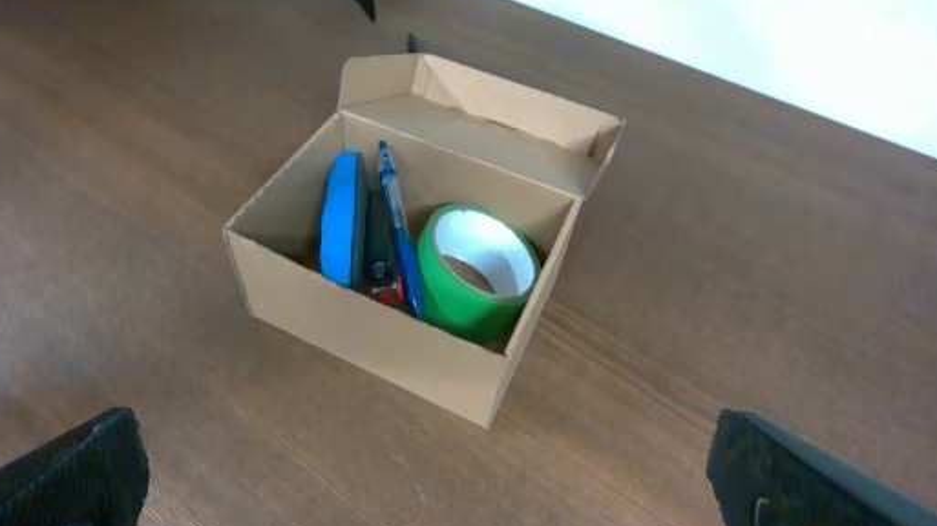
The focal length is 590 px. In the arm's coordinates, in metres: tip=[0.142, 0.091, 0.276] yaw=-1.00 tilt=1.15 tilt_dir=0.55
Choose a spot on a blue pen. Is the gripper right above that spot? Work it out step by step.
Blue pen: at (389, 194)
Spot straight below the gripper: below the image
Offset right in the image ~ -0.023 m
Offset up in the image ~ 0.256 m
Image right, in the arm's axes = (cos(yaw), sin(yaw)) = (cos(-1.00), sin(-1.00)) = (0.540, -0.841)
Image up, in the arm's axes = (-sin(yaw), cos(yaw)) = (0.841, 0.540)
Move = offset right * image right + offset up * image up = -0.023 * (0.540, -0.841) + 0.256 * (0.841, 0.540) = (0.203, 0.158) m
Goal = tip + move = (0.142, 0.091) + (0.203, 0.158) = (0.345, 0.249) m
Length of the move = sqrt(0.203**2 + 0.158**2) = 0.257 m
Lined up (within 0.02 m)? 0.257 >= 0.02, so no
